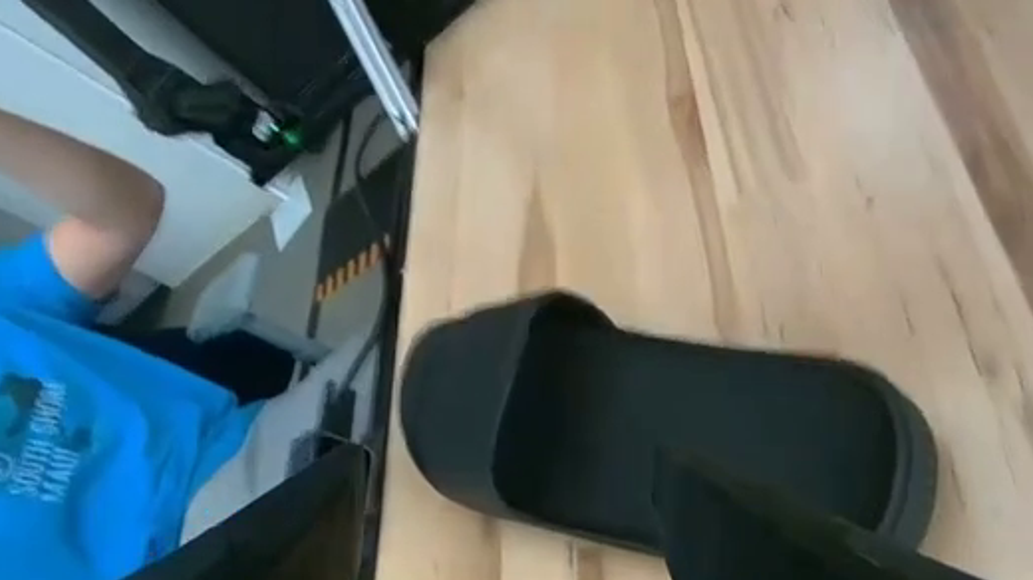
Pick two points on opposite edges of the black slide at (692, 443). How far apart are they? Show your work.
Real size ≈ 23.2 cm
Opposite edges: (404, 374), (931, 500)
Apparent size = √((931 - 404)² + (500 - 374)²) = 542 px
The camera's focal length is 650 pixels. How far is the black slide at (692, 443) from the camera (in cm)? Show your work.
Depth = focal length · real size / apparent size = 650 · 23.2 / 542 = 27.8 cm
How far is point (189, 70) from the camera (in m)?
0.670
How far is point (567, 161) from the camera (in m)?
0.393
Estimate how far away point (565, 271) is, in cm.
35.8
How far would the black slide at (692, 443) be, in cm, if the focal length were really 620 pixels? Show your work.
Depth = focal length · real size / apparent size = 620 · 23.2 / 542 = 26.5 cm
